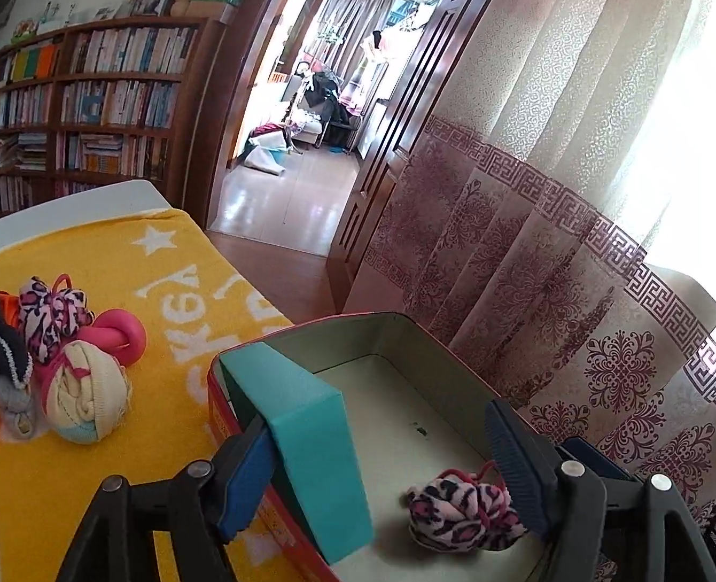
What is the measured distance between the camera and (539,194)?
15.54 inches

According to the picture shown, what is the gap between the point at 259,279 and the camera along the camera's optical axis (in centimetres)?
156.3

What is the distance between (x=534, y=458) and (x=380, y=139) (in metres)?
1.515

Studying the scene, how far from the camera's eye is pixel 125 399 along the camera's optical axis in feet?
0.556

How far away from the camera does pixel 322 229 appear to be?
88.09 inches

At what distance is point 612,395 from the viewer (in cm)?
36.9

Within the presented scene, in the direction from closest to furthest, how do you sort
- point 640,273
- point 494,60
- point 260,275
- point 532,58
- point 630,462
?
point 630,462, point 640,273, point 532,58, point 494,60, point 260,275

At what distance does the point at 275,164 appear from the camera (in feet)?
9.452

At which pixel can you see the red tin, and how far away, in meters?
(295, 532), 0.115 meters

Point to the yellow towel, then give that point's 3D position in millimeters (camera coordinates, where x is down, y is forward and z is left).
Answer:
(146, 438), at (95, 173, 147)

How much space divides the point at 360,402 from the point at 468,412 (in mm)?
90

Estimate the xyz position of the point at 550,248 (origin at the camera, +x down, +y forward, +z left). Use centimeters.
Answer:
(-5.6, 35.1, -23.4)

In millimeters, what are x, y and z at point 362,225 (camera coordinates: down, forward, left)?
(-281, 1389, -17)

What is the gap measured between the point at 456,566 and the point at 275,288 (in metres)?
1.470

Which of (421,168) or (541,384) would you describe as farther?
(421,168)

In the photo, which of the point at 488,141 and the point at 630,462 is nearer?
the point at 630,462

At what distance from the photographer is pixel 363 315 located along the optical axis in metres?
0.270

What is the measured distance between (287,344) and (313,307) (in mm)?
1300

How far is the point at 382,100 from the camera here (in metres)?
3.887
